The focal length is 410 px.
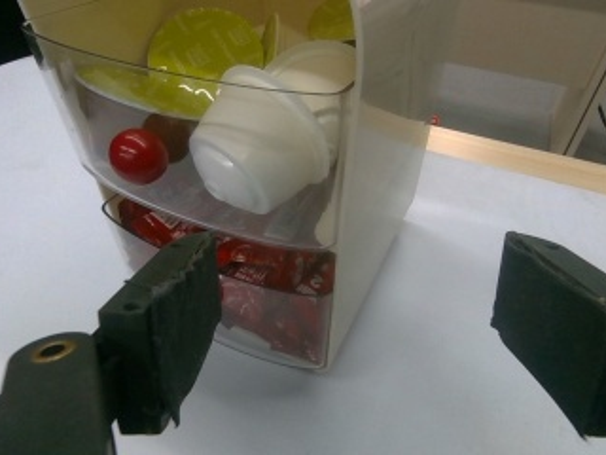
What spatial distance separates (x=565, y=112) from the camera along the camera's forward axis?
163.9cm

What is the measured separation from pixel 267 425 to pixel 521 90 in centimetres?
240.5

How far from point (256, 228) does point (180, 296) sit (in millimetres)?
71

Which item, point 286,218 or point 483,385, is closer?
point 286,218

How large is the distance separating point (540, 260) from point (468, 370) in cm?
16.9

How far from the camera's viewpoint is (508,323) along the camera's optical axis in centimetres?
8.9

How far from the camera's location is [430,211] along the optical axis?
1.071 feet

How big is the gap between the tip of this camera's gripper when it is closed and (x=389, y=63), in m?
0.060

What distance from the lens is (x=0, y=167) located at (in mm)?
365

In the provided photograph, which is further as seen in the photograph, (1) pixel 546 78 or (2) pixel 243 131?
(1) pixel 546 78

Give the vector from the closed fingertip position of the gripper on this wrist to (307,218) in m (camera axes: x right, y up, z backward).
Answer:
(-0.012, 0.009, -0.029)

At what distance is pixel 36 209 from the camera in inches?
12.79

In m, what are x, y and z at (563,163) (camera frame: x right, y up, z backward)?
(0.274, 0.067, -0.419)

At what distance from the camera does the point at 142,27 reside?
185 mm

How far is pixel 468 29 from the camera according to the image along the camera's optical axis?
55.19 inches

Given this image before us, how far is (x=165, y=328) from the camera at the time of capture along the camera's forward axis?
71 mm

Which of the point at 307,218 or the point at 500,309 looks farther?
the point at 307,218

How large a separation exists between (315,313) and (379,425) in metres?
0.076

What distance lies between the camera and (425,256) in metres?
0.290

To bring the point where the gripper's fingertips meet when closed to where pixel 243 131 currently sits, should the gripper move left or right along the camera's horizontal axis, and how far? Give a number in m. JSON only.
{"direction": "left", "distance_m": 0.031}

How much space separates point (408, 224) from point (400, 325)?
0.305 feet

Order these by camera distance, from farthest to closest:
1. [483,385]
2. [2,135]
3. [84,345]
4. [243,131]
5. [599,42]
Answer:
1. [599,42]
2. [2,135]
3. [483,385]
4. [243,131]
5. [84,345]

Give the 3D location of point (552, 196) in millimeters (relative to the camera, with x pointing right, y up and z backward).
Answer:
(215, 27, -345)

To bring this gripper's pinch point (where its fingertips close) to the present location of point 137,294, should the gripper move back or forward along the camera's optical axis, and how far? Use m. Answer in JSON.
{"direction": "back", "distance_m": 0.042}

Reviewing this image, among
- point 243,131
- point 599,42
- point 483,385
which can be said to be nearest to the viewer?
point 243,131

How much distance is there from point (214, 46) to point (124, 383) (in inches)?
6.57

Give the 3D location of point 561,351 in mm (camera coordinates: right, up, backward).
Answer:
(47, -23, -73)
